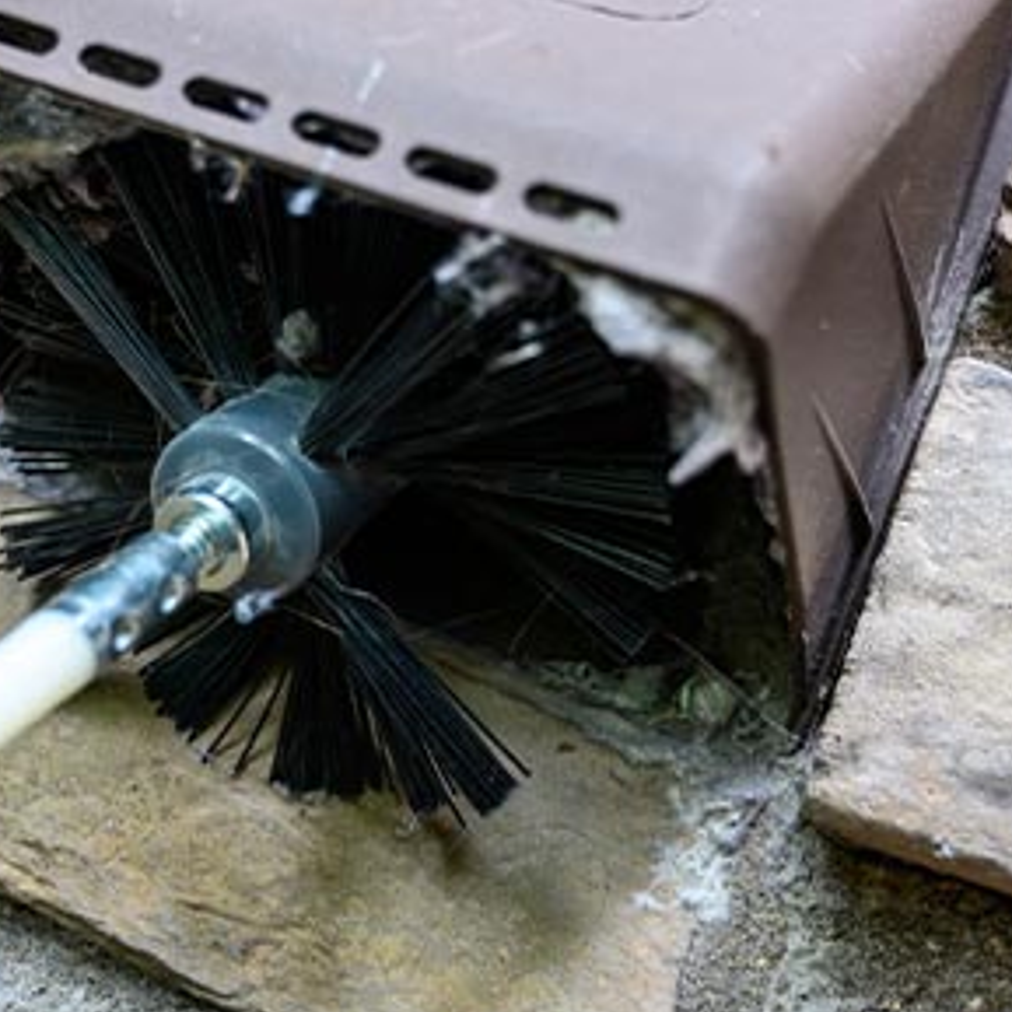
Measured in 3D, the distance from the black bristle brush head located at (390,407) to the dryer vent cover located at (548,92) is 5cm.
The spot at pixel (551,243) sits 41cm from the camera.
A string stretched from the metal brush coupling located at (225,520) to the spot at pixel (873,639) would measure 10cm.
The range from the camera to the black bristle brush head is 45cm.
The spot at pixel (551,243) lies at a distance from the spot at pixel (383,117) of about 3cm.
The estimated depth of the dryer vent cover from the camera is 42cm.
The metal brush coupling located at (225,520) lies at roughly 45cm from the camera.
